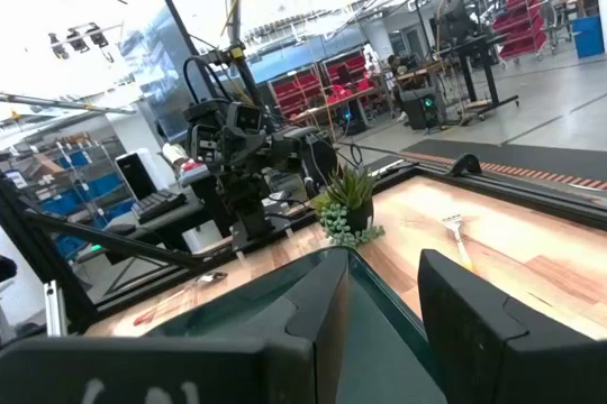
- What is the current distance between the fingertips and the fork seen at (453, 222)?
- I estimate 40.7 cm.
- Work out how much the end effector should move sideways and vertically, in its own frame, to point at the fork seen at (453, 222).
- You'd move 13.2 cm to the right and 14.4 cm down.
